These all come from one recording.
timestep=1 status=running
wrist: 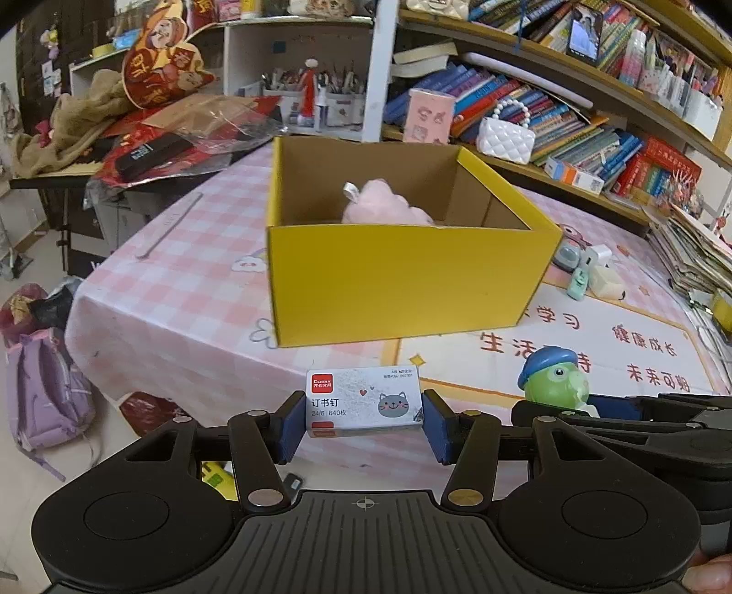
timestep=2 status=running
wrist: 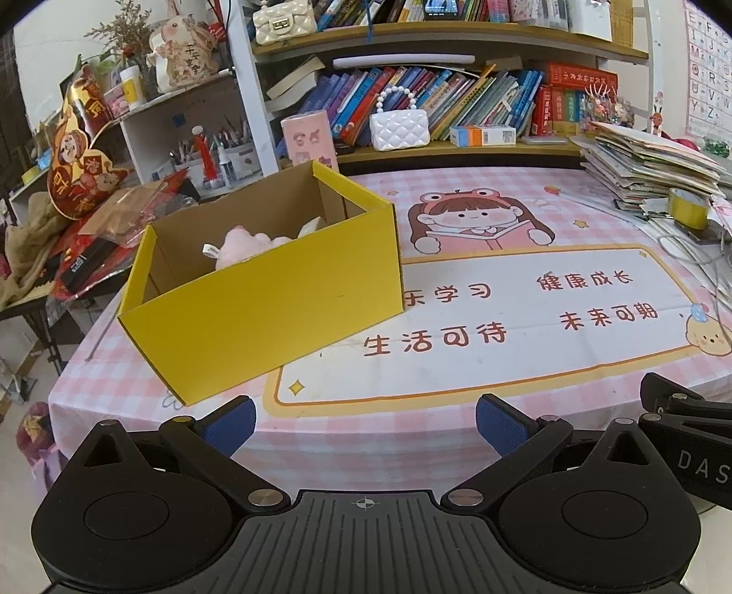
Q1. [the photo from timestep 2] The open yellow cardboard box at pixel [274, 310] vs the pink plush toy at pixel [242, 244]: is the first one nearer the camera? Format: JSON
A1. {"answer": true}

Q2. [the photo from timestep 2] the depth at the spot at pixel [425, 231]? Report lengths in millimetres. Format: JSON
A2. {"answer_mm": 467}

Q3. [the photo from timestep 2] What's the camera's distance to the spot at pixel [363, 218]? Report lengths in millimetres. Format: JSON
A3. {"answer_mm": 256}

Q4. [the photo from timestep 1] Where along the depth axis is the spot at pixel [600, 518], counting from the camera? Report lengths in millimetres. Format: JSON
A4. {"answer_mm": 45}

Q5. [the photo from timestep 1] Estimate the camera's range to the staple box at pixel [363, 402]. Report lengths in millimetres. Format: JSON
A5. {"answer_mm": 146}

